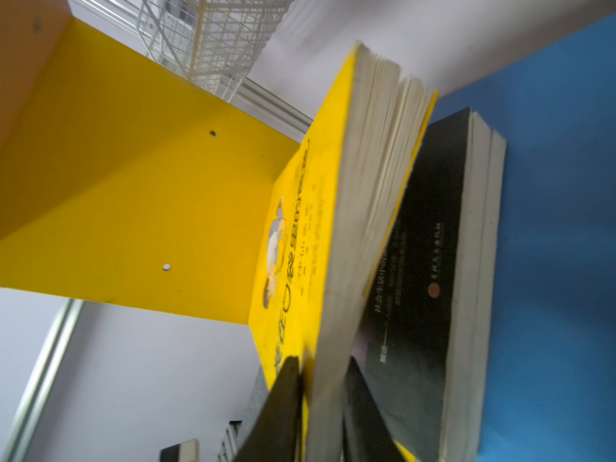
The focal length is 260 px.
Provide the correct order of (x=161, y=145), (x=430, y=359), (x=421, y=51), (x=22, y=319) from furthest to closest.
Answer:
(x=22, y=319)
(x=421, y=51)
(x=161, y=145)
(x=430, y=359)

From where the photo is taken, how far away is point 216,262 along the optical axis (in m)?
0.263

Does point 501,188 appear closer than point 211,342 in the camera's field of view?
Yes

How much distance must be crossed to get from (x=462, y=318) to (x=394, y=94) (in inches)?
3.42

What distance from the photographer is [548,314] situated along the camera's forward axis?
10.3cm

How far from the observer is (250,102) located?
0.578m

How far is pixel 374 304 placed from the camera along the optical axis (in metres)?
0.141

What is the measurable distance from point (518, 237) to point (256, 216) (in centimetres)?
22.7

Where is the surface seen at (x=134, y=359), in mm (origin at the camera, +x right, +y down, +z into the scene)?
(-354, 247, 554)

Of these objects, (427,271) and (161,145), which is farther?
(161,145)

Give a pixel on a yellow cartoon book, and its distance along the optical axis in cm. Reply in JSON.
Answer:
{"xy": [305, 223], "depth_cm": 10.6}

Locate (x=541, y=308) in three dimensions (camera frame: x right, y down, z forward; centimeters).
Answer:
(9.9, 3.0, 10.6)

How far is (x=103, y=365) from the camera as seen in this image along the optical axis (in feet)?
1.746

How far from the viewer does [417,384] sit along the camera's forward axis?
11.0 cm

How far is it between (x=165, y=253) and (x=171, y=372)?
0.466 m

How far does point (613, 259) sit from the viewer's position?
0.300 ft

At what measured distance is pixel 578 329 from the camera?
9.5cm
